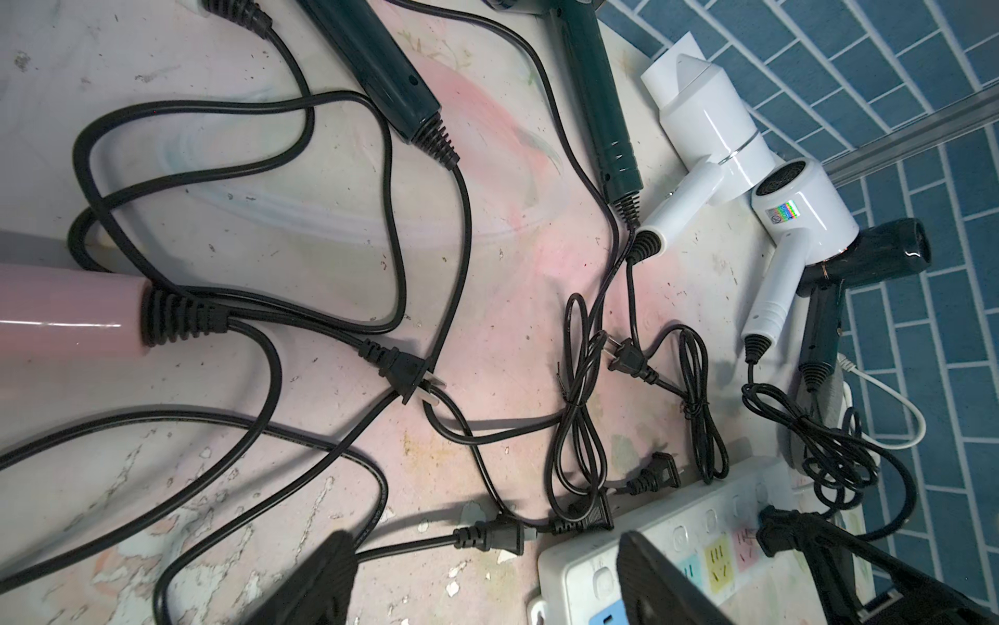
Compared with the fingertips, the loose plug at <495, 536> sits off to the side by 0.4 cm to the right.
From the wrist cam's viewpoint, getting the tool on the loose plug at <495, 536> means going down.
